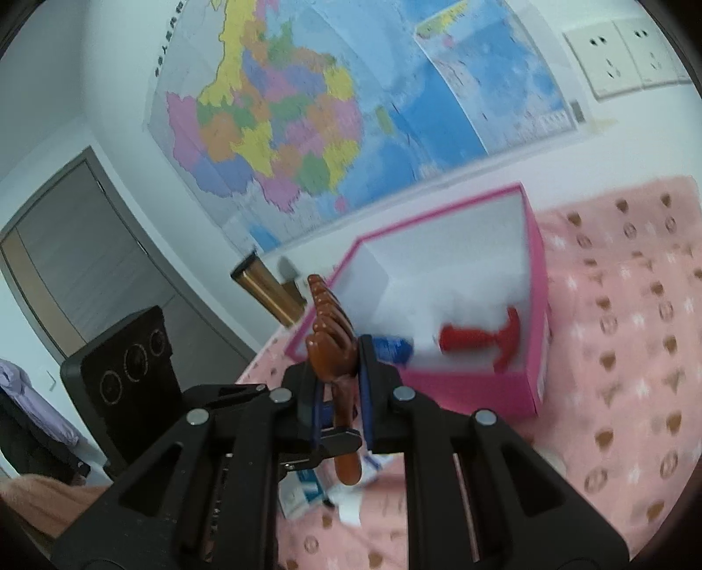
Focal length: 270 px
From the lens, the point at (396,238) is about 0.425 m away.
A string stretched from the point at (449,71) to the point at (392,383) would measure 0.336 m.
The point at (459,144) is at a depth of 0.299 m.
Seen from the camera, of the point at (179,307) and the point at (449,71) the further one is the point at (179,307).
